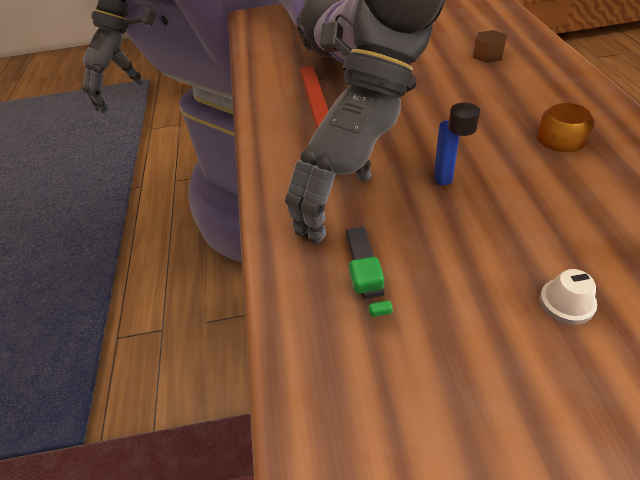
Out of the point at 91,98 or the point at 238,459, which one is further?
the point at 238,459

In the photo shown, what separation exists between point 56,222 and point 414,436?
1.727 meters

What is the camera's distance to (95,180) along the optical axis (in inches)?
73.84

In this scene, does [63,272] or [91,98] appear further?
[63,272]

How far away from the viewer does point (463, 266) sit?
0.449 metres

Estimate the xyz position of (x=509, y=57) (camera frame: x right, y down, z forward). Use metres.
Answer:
(0.282, -0.271, 0.708)

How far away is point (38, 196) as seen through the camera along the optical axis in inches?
72.31

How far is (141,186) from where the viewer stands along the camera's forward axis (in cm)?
186.4

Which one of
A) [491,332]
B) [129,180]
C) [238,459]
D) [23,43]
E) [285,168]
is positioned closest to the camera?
[491,332]

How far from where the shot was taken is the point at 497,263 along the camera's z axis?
1.468 ft

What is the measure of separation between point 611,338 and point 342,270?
0.231m

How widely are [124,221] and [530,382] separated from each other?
1606mm

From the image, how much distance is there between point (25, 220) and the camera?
1746 millimetres

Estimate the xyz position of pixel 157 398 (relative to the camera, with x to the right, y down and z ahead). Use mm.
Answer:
(-425, 415, 1248)

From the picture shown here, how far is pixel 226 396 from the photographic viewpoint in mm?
1236

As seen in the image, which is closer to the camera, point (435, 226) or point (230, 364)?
point (435, 226)

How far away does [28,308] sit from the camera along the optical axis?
1.461 m

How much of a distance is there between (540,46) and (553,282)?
0.480 m

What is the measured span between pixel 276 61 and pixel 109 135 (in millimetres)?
1587

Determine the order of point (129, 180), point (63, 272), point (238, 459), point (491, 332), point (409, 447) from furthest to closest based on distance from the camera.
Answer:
1. point (129, 180)
2. point (63, 272)
3. point (238, 459)
4. point (491, 332)
5. point (409, 447)

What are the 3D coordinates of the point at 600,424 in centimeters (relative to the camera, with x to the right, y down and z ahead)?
(20.0, 13.2, 34.1)

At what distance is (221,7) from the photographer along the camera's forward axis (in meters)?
0.910

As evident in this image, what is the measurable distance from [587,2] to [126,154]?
220.0 centimetres
